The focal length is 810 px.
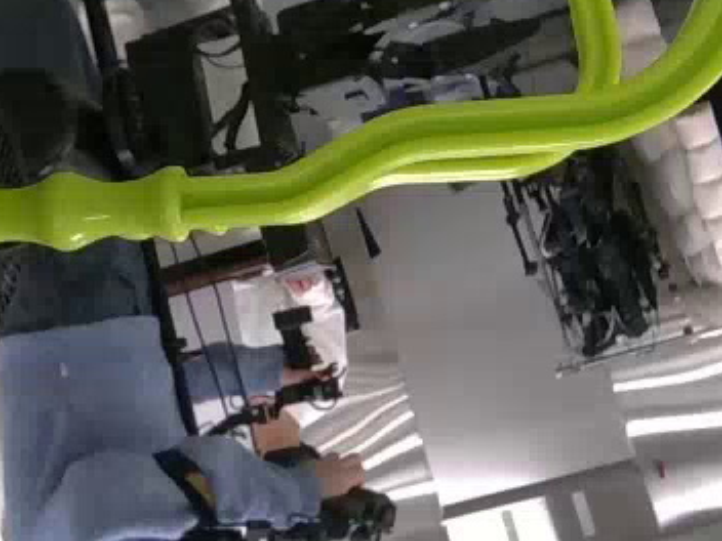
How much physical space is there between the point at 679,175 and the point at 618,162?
1.096 ft

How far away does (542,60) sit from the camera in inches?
150.13

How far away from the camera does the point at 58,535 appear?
0.977 m

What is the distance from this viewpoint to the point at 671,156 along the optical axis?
315.0 centimetres

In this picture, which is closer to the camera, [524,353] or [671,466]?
[671,466]

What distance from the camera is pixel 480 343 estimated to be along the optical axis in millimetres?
4678

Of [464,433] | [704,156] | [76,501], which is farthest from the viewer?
[464,433]

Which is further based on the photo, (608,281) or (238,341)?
(608,281)

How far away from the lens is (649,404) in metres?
3.738

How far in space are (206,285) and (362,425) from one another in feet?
7.417

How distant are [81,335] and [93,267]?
9.2cm

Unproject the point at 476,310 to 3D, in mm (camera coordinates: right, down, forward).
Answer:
(656, 225, 4712)

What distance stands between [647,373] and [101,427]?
311.6 centimetres

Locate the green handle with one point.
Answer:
(128, 212)

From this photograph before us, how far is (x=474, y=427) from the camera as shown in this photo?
457.1cm

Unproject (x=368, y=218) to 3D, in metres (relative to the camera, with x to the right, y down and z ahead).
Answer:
(0.038, -0.322, 4.936)

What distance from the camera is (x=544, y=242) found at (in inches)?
130.44

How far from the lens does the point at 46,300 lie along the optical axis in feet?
3.477
